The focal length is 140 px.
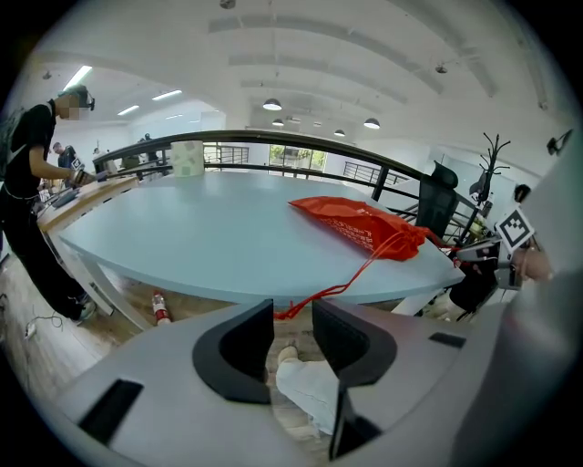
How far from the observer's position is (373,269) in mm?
200

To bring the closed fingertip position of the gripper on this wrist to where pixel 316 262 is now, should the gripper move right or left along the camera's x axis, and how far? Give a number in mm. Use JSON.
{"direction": "right", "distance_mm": 28}

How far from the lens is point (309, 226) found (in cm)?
29.6

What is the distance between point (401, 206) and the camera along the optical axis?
281.5cm

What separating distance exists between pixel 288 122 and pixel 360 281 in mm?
6876

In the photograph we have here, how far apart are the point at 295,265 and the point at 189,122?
6378 mm

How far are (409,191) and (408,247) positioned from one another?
133.63 inches

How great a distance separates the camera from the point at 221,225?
0.822 ft

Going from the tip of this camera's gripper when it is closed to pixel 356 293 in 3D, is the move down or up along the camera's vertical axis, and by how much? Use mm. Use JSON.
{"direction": "down", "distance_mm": 27}

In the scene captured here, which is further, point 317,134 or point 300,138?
point 317,134

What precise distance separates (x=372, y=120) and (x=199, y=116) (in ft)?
18.494

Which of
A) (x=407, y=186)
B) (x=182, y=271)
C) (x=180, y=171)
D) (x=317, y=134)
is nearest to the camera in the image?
(x=182, y=271)

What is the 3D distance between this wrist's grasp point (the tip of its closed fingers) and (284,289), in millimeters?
50

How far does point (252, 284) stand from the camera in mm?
154

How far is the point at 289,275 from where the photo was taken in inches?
6.87

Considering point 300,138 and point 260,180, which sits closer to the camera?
point 260,180

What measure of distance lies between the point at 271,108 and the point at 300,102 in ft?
6.970

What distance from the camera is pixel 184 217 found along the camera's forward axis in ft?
0.842

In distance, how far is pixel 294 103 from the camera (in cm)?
421.5

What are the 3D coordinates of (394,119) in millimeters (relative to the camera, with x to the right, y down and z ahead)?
(3402, -3696, 3189)

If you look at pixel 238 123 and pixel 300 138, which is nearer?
pixel 300 138

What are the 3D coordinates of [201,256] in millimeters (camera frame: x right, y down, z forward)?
(-131, 38, 175)

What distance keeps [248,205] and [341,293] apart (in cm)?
30.1

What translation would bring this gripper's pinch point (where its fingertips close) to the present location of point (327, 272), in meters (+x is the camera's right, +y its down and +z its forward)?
(0.041, 0.006, 0.077)

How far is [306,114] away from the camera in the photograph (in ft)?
15.321

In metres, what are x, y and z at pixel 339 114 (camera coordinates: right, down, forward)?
(1.842, -4.612, 4.339)

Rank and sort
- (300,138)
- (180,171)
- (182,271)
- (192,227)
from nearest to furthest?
(182,271)
(192,227)
(180,171)
(300,138)
